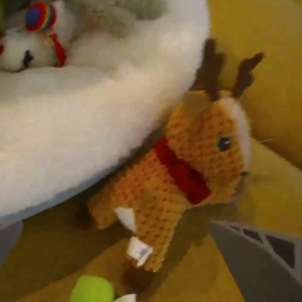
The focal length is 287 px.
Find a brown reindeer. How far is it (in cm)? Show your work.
Pixel: (179, 176)
Opposite edges: (130, 240), (251, 76)
Apparent span = √((251 - 130)² + (240 - 76)²) = 204 px
Actual span ≈ 16.6 cm
Distance from the camera = focal length · actual span / apparent span = 287 · 16.6 / 204 = 23.4 cm
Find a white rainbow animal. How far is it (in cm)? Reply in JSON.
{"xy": [31, 45], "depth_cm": 26.0}
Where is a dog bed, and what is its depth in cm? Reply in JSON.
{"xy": [22, 170], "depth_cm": 18.1}
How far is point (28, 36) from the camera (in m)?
0.258
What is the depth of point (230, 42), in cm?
48.9
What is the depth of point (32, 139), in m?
0.186
